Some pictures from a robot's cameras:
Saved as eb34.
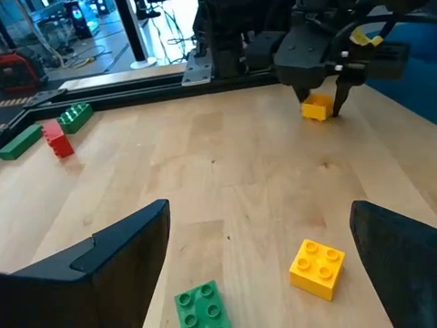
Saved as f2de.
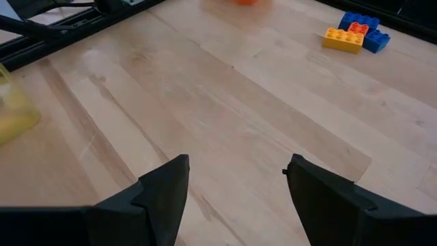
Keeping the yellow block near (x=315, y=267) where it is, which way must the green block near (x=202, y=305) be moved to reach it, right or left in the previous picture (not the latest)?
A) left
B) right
B)
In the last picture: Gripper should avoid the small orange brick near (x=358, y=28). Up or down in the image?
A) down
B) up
A)
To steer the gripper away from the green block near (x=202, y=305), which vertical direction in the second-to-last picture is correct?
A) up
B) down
A)
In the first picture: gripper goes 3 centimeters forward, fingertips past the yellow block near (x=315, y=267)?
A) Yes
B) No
B)
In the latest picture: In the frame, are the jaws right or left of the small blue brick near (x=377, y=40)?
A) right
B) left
B)
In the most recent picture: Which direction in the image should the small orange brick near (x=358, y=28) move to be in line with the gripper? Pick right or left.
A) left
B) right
A)
